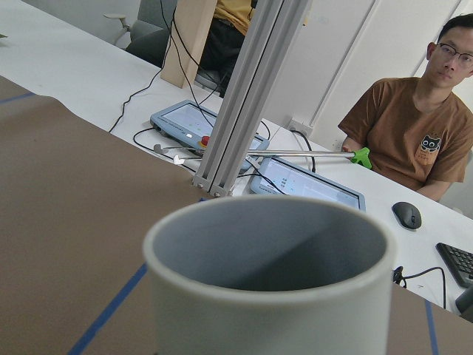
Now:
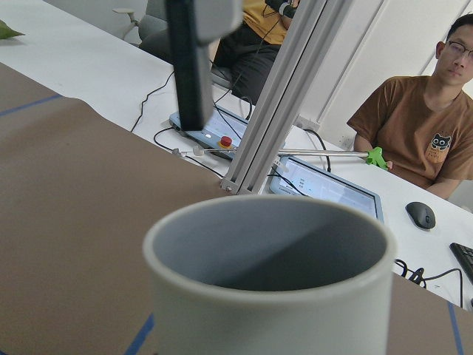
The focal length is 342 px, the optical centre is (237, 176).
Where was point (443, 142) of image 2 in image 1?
[432, 144]
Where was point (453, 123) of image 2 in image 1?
[442, 124]
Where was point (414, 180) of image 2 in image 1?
[403, 181]
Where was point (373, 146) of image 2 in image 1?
[361, 147]
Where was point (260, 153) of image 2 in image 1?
[230, 148]
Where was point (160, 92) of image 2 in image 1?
[143, 93]
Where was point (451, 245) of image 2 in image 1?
[437, 245]
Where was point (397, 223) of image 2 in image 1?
[382, 223]
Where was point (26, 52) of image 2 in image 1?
[8, 53]
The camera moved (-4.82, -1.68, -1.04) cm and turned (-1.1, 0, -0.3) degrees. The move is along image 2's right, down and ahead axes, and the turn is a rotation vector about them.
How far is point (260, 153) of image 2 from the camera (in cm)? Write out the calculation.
Same point in image 1: (230, 148)
Lens distortion: small
With the camera's turn undone = (230, 148) rotated by (1.1, 0, 0.3) degrees = (230, 141)
Parallax in x = 230 - 260 = -30 px
Pixels from centre = 230 - 237 = -7 px
Depth = (focal length * move right - pixels from centre * move ahead) / parallax = (342 * (-4.82) - (-7) * (-1.04)) / (-30) = (-1648.44 - 7.28) / (-30) = -1655.72 / (-30) = 55.2 cm
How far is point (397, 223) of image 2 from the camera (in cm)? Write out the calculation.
Same point in image 1: (382, 223)
Lens distortion: small
With the camera's turn undone = (382, 223) rotated by (1.1, 0, 0.3) degrees = (381, 217)
Parallax in x = 381 - 397 = -16 px
Pixels from centre = 381 - 237 = 144 px
Depth = (focal length * move right - pixels from centre * move ahead) / parallax = (342 * (-4.82) - 144 * (-1.04)) / (-16) = (-1648.44 - (-149.76)) / (-16) = -1498.68 / (-16) = 93.7 cm
